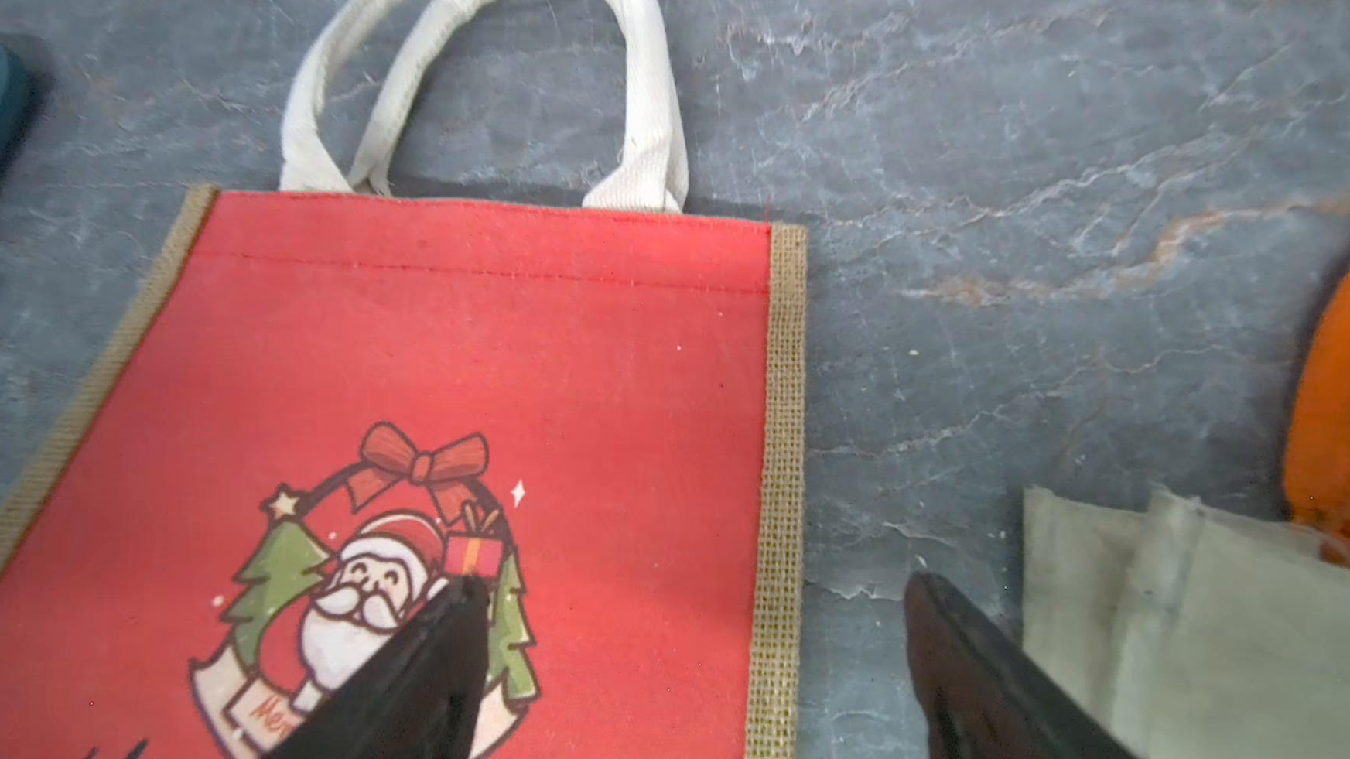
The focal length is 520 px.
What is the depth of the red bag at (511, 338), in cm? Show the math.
True size ≈ 25.7 cm
Opposite edges: (114, 338), (803, 338)
Size in the image = 803 − 114 = 689 px
Depth = focal length × true size / size in the image = 520 × 25.7 / 689 = 19.4 cm
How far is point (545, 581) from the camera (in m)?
0.162
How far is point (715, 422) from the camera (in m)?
0.176
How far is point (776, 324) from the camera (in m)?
0.186
